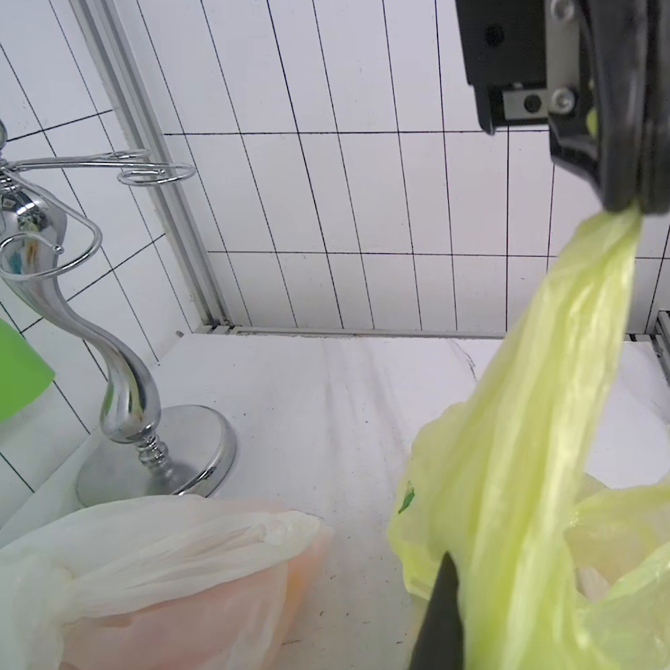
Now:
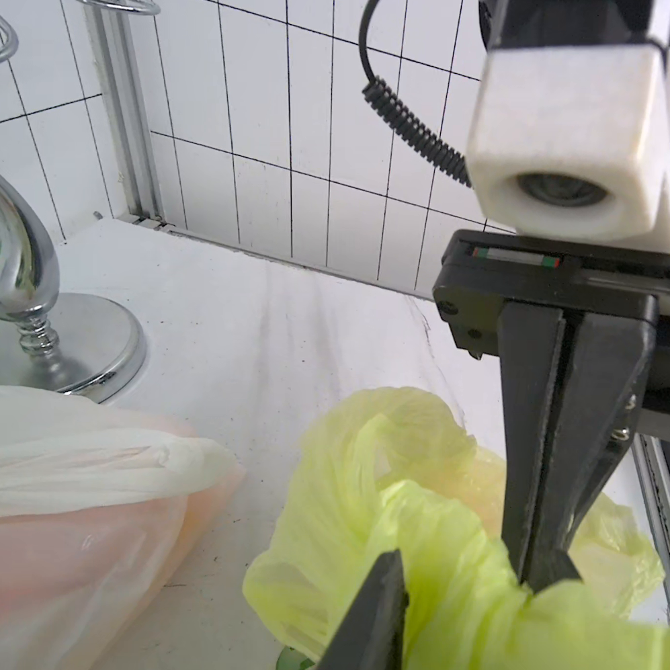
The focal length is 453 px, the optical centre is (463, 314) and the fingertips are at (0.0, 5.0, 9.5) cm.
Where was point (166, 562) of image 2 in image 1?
[279, 622]
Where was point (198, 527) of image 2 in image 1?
[301, 588]
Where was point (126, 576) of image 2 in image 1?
[251, 639]
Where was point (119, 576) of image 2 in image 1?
[246, 639]
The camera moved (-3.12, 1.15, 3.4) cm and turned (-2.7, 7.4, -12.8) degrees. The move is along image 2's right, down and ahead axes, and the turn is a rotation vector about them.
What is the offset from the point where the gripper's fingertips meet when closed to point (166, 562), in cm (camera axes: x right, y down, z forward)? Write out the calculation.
Same point in image 1: (279, 622)
Lens distortion: small, but non-square pixels can throw off triangulation
Depth ≈ 26.2 cm
Right of the camera ≈ -17.3 cm
Down from the camera ≈ 13.4 cm
Offset = (right, down, depth) − fingertips = (-17.3, 13.4, 26.2) − (0.0, 5.0, 9.5) = (-17.3, 8.4, 16.7) cm
Between the fingers? no
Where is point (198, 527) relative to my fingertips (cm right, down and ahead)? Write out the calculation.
Same point in image 1: (301, 588)
Lens distortion: small, but non-square pixels can throw off triangulation
Depth ≈ 28.5 cm
Right of the camera ≈ -16.8 cm
Down from the camera ≈ 12.6 cm
Offset = (right, down, depth) − fingertips = (-16.8, 12.6, 28.5) − (0.0, 5.0, 9.5) = (-16.8, 7.6, 19.0) cm
Between the fingers? no
